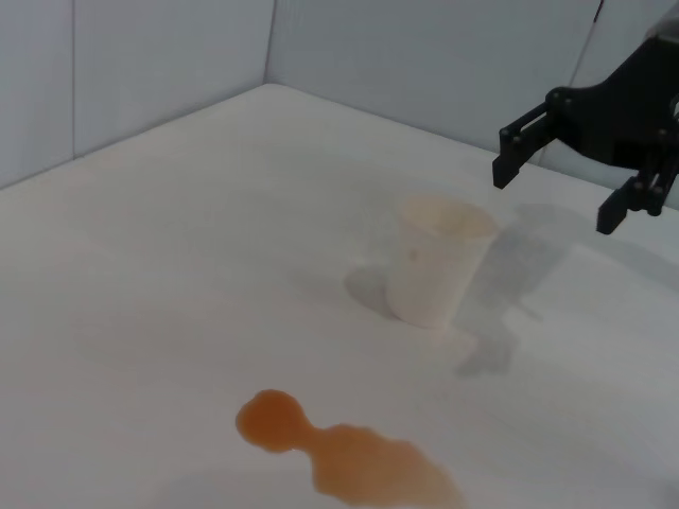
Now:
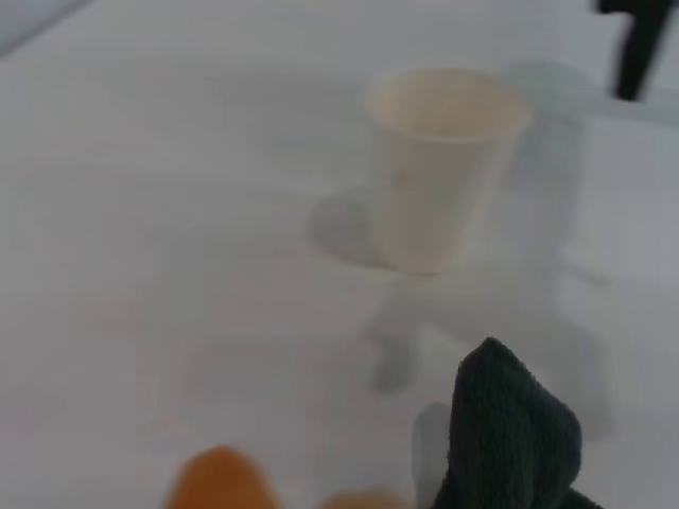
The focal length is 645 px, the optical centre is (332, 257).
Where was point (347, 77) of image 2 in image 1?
[395, 201]
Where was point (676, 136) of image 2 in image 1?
[624, 290]
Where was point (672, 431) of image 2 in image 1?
[562, 450]
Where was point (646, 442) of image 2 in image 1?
[543, 451]
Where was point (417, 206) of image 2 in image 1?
[426, 279]
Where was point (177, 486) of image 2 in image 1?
[249, 400]
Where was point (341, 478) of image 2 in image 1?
[347, 420]
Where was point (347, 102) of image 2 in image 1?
[392, 216]
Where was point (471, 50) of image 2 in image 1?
[490, 202]
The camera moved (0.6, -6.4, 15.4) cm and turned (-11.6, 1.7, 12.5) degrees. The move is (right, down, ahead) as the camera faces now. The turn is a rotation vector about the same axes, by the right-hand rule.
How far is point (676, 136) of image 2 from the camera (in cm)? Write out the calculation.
Match in image 1: (624, 290)
Lens distortion: small
Without the rotation = (624, 290) rotated by (11.6, -1.7, -12.5) degrees = (593, 97)
Parallax in x = 593 − 676 = -83 px
Pixels from centre = 593 − 332 = 261 px
Depth = (focal length × move right − pixels from centre × move ahead) / parallax = (645 × 0.6 − 261 × 15.4) / (-83) = (387 − 4019.4) / (-83) = -3632.4 / (-83) = 43.8 cm
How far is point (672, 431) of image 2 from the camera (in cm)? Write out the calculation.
Match in image 1: (562, 450)
Lens distortion: small
Without the rotation = (562, 450) rotated by (11.6, -1.7, -12.5) degrees = (555, 265)
Parallax in y = 265 − 431 = -166 px
Pixels from centre = 265 − 257 = 8 px
Depth = (focal length × move down − pixels from centre × move ahead) / parallax = (645 × (-6.4) − 8 × 15.4) / (-166) = (-4128 − 123.2) / (-166) = -4251.2 / (-166) = 25.6 cm
